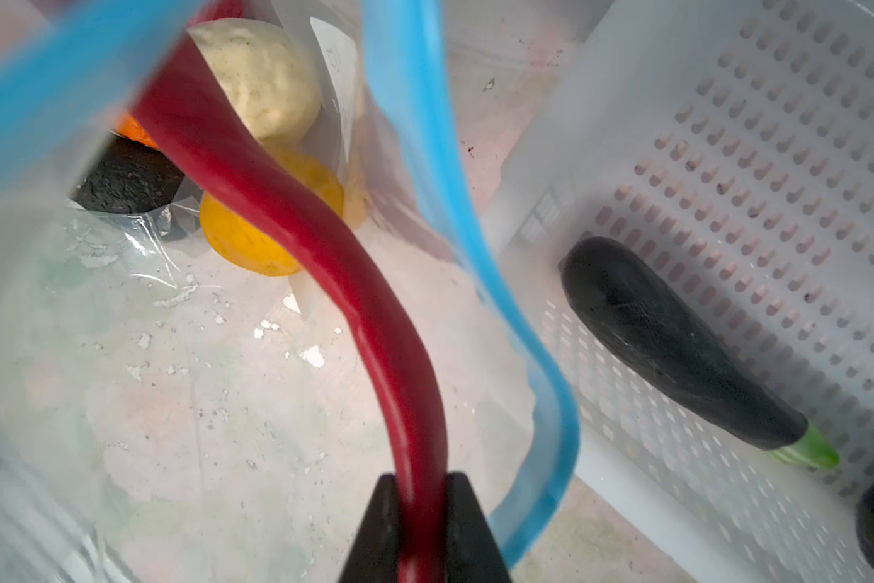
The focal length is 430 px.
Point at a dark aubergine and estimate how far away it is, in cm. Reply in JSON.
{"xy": [672, 346], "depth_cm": 20.1}
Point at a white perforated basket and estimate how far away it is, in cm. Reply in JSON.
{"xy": [783, 118], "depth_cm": 21.9}
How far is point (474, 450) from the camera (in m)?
0.266
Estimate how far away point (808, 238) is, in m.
0.222
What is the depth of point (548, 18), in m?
0.239
